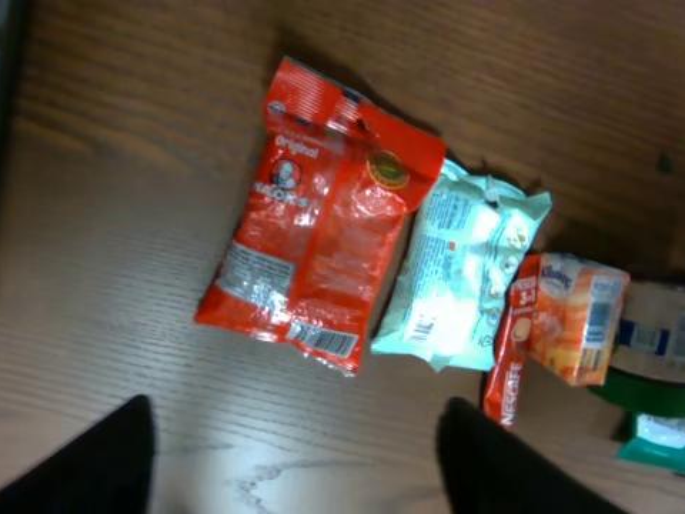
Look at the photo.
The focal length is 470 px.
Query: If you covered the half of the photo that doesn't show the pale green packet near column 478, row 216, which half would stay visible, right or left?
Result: right
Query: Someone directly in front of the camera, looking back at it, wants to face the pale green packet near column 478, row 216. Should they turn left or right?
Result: left
